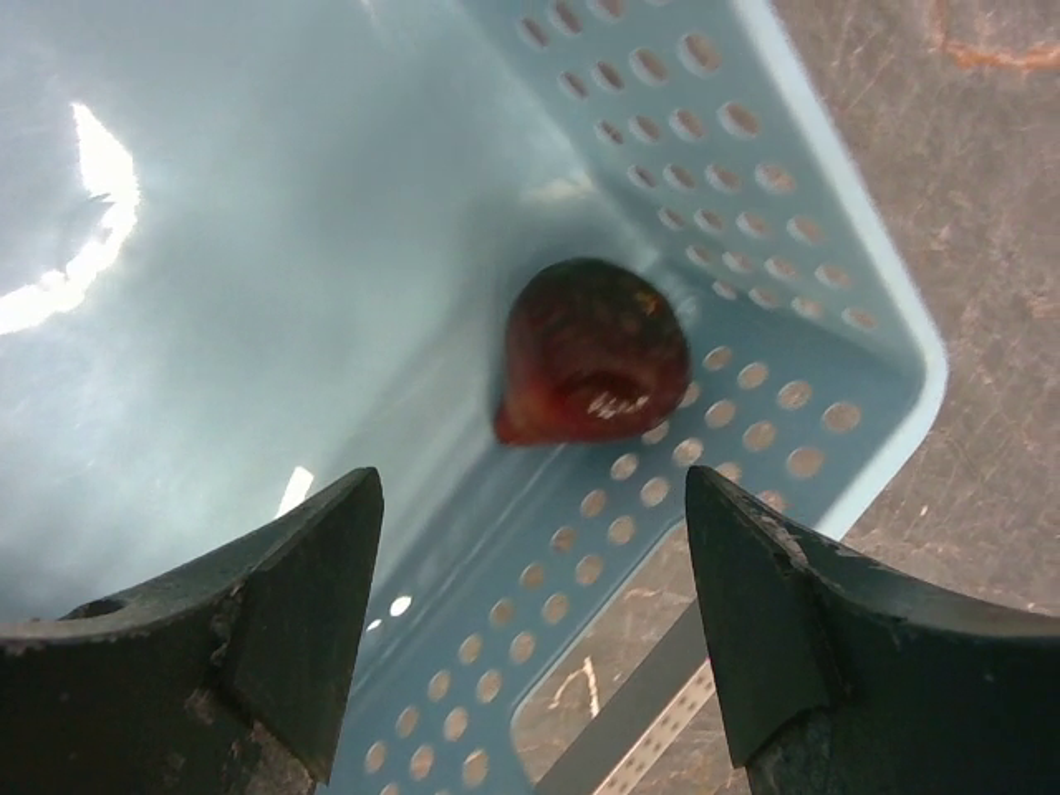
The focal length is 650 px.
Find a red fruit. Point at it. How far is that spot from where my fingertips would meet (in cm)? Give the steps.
Where the fingertips would meet: pixel (529, 480), depth ≈ 14.9 cm
Red fruit: pixel (593, 346), depth ≈ 16.2 cm
Ahead = object depth - fingertip depth = 16.2 - 14.9 = 1.3 cm
Right of the fingertips ≈ 1.6 cm
Down from the fingertips ≈ -3.2 cm
Distance = √(ahead² + right² + down²) = √(1.3² + 1.6² + (-3.2)²) = 3.8 cm
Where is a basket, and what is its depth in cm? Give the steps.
Position in the image: (361, 169)
Edge pixels: (111, 397), (941, 397)
Apparent size = 941 - 111 = 830 px
True size ≈ 19.8 cm
Distance from the camera = focal length × true size / apparent size = 650 × 19.8 / 830 = 15.5 cm
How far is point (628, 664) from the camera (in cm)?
26.4
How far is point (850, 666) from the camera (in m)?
0.071
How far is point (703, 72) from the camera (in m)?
0.119
